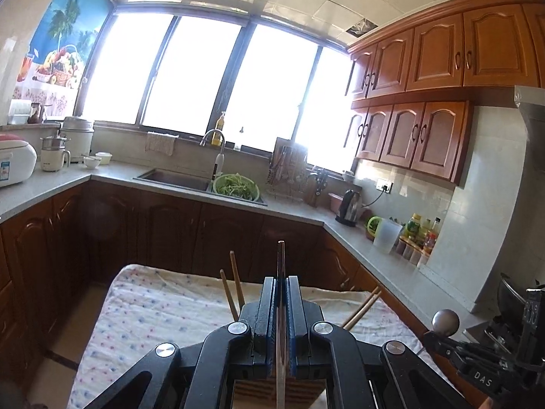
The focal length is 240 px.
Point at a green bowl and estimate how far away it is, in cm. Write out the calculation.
Pixel: (223, 180)
Opposite edges: (214, 181), (259, 190)
Apparent size = sqrt((259 - 214)^2 + (190 - 181)^2) = 46 px
Physical size: about 30.5 cm
Depth = focal length * physical size / apparent size = 240 * 30.5 / 46 = 159.1 cm
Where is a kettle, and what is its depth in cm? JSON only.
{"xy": [347, 216], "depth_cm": 149.6}
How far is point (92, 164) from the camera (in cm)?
107.6
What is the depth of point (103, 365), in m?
0.25
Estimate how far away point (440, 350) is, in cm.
17.4
